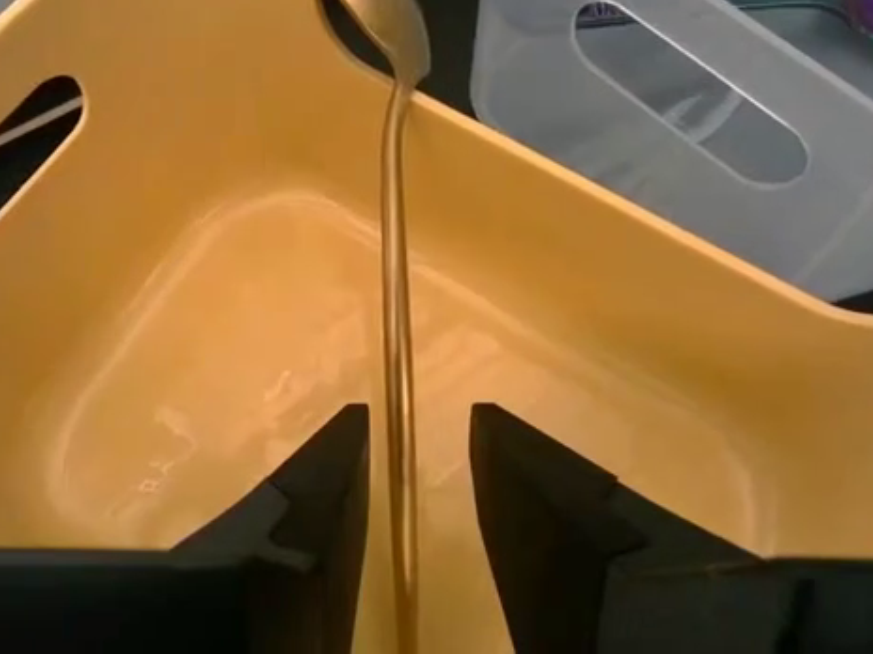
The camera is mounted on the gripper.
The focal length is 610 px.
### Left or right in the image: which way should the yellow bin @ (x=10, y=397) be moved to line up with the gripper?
Right.

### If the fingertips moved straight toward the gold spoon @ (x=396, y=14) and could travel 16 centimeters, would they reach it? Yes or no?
Yes.

